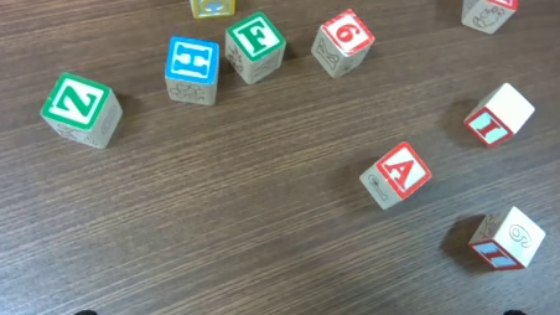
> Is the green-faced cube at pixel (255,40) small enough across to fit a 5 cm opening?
Yep
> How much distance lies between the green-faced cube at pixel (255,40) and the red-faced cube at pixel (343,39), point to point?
6.0 cm
